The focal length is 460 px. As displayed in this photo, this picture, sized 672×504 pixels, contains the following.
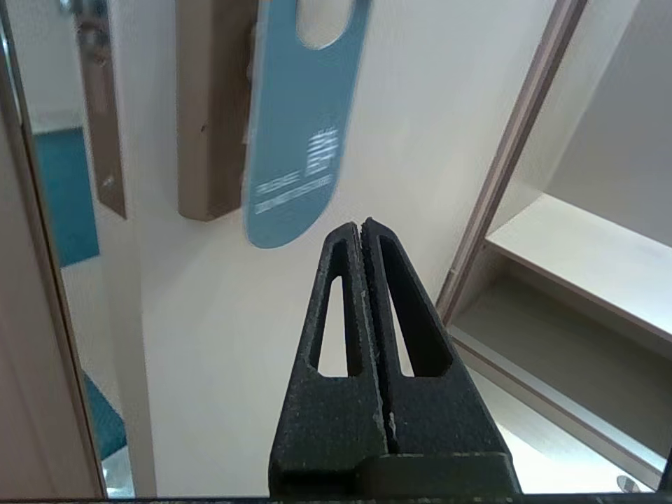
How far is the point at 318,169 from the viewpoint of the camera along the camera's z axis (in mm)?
294

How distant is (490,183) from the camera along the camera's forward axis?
3.504 ft

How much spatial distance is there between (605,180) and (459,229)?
0.610 meters

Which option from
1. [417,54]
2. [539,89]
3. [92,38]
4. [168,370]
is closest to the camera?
[92,38]

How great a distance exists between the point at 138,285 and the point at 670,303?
4.180 feet

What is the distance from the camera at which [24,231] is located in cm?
33.8

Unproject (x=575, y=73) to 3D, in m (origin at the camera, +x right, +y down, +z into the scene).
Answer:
(0.534, -0.399, 1.039)

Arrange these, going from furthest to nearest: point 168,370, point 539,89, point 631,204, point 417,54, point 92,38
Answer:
point 631,204 > point 539,89 > point 417,54 > point 168,370 > point 92,38

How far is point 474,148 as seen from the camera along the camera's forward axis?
33.74 inches

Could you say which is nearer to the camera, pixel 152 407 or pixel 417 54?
pixel 152 407

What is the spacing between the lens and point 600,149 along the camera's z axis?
1346mm

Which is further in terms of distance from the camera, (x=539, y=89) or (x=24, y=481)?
(x=539, y=89)

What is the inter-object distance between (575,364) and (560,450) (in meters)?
0.319

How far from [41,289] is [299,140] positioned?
26.1 cm

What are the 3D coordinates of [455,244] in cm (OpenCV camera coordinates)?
(28.4, -1.9, 110.4)

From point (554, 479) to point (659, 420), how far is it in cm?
45.2

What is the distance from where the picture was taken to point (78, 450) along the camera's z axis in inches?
18.90

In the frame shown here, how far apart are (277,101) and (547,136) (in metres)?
1.067

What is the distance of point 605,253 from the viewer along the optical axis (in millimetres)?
1258

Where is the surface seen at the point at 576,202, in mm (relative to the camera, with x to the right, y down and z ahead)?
(743, -154, 1442)

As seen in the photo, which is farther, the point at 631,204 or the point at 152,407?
the point at 631,204

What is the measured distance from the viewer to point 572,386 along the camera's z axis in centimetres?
135.7

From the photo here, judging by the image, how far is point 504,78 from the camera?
81.3cm
